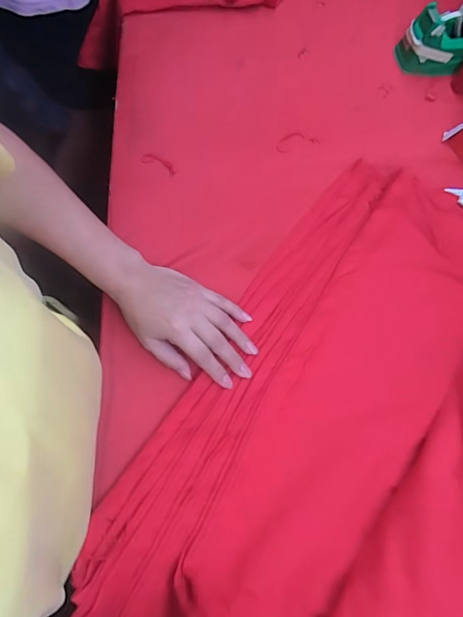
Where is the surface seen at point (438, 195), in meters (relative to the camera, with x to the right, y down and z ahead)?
(0.241, -0.136, 0.452)

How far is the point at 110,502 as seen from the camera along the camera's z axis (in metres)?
0.396

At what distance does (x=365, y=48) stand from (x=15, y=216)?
1.705ft

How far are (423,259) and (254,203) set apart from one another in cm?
20.0

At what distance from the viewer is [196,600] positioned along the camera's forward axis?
383mm

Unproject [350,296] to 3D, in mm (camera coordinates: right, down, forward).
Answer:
(128, -19, 430)

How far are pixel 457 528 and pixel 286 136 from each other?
43.7cm

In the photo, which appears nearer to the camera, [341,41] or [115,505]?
[115,505]

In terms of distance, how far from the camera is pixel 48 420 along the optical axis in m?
0.258

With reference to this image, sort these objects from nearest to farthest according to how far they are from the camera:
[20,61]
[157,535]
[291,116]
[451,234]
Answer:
[157,535], [451,234], [291,116], [20,61]

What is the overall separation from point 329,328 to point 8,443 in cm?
30.6

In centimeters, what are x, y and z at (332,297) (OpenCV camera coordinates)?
(10.9, -1.7, 43.3)

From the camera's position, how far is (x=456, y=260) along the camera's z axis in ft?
1.403

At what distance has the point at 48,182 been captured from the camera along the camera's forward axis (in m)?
0.361

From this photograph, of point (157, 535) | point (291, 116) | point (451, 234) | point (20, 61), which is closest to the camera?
point (157, 535)

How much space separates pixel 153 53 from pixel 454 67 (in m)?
0.413

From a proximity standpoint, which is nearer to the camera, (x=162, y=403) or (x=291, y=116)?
(x=162, y=403)

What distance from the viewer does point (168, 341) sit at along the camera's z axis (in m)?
0.406

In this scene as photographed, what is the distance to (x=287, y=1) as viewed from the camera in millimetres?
528

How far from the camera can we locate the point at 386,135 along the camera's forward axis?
0.496 m

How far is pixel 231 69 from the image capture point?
0.493 meters

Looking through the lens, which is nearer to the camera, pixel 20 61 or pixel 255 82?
pixel 255 82

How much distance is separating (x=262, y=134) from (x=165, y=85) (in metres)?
0.151
